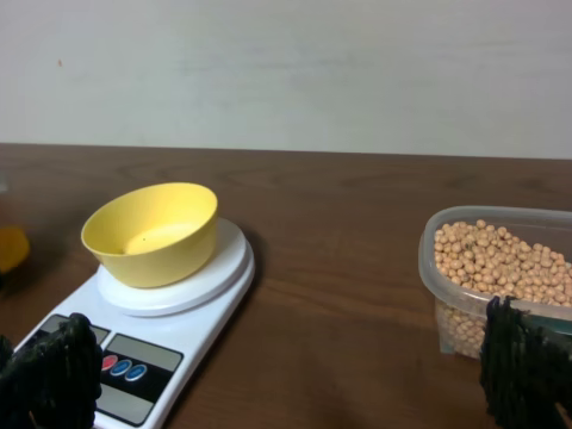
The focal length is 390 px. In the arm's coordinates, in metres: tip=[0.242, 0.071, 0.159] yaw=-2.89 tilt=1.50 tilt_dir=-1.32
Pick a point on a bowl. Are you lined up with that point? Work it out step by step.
Bowl: pixel (148, 236)
Where the gripper would land if lowered vertically: below the picture
Gap right in the picture ≈ -0.145 m
Gap up in the picture ≈ 0.255 m
Picture right, in the arm's axes = (cos(yaw), sin(yaw)) = (cos(-2.89), sin(-2.89)) = (-0.969, -0.249)
Picture up, in the arm's axes = (-sin(yaw), cos(yaw)) = (0.249, -0.969)
Move = gap right × picture right + gap up × picture up = -0.145 × (-0.969, -0.249) + 0.255 × (0.249, -0.969) = (0.204, -0.211) m
Target = tip + move = (0.242, 0.071) + (0.204, -0.211) = (0.446, -0.140) m
Distance to move = √(0.204² + (-0.211)²) = 0.293 m
Lined up (within 0.02 m)? 0.293 ≥ 0.02, so no
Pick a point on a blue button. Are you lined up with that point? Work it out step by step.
Blue button: pixel (137, 371)
Where the gripper would land if lowered vertically: below the picture
Gap right in the picture ≈ -0.120 m
Gap up in the picture ≈ 0.121 m
Picture right, in the arm's axes = (cos(yaw), sin(yaw)) = (cos(-2.89), sin(-2.89)) = (-0.969, -0.249)
Picture up, in the arm's axes = (-sin(yaw), cos(yaw)) = (0.249, -0.969)
Move = gap right × picture right + gap up × picture up = -0.120 × (-0.969, -0.249) + 0.121 × (0.249, -0.969) = (0.146, -0.087) m
Target = tip + move = (0.242, 0.071) + (0.146, -0.087) = (0.388, -0.016) m
Distance to move = √(0.146² + (-0.087)²) = 0.170 m
Lined up (within 0.02 m)? 0.170 ≥ 0.02, so no
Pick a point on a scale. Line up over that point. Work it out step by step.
Scale: pixel (156, 325)
Where the gripper would land if lowered vertically: below the picture
Gap right in the picture ≈ -0.117 m
Gap up in the picture ≈ 0.161 m
Picture right, in the arm's axes = (cos(yaw), sin(yaw)) = (cos(-2.89), sin(-2.89)) = (-0.969, -0.249)
Picture up, in the arm's axes = (-sin(yaw), cos(yaw)) = (0.249, -0.969)
Move = gap right × picture right + gap up × picture up = -0.117 × (-0.969, -0.249) + 0.161 × (0.249, -0.969) = (0.153, -0.127) m
Target = tip + move = (0.242, 0.071) + (0.153, -0.127) = (0.395, -0.056) m
Distance to move = √(0.153² + (-0.127)²) = 0.199 m
Lined up before moving (within 0.02 m)? 0.199 ≥ 0.02, so no
